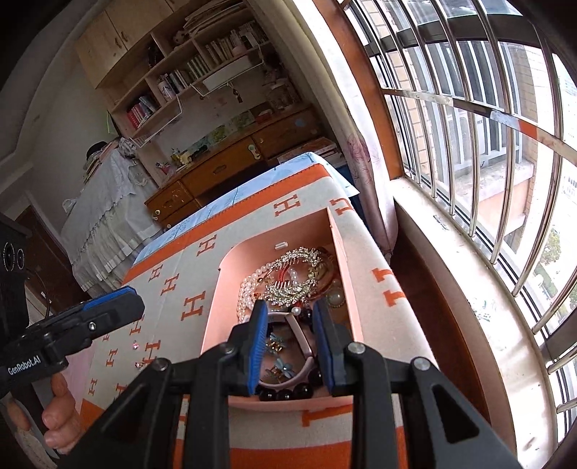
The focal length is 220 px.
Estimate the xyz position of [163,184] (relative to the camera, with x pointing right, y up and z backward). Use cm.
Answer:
(-87.4, 44.7, -130.7)

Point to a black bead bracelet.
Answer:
(285, 394)

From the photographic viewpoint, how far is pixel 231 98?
4.229ft

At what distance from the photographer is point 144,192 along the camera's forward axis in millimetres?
1315

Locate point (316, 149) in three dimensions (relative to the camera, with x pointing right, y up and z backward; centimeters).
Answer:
(11.2, 40.4, -83.0)

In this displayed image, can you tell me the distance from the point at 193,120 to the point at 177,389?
1.798 metres

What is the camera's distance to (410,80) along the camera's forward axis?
421 millimetres

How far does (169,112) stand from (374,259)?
1632 millimetres

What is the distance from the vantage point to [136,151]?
1.172 m

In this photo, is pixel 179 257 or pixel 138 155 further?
pixel 138 155

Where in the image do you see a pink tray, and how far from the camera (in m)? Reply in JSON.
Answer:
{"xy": [216, 307], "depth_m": 0.203}

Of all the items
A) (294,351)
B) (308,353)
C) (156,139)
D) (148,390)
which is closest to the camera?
(148,390)

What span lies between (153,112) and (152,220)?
31.86 inches

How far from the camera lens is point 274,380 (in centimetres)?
15.4

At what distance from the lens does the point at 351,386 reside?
63 millimetres

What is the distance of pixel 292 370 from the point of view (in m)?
0.161

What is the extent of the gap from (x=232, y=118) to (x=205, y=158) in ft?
1.798

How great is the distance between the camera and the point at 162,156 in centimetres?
145.4

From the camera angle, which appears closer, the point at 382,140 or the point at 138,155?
the point at 382,140

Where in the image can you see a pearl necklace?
(248, 289)
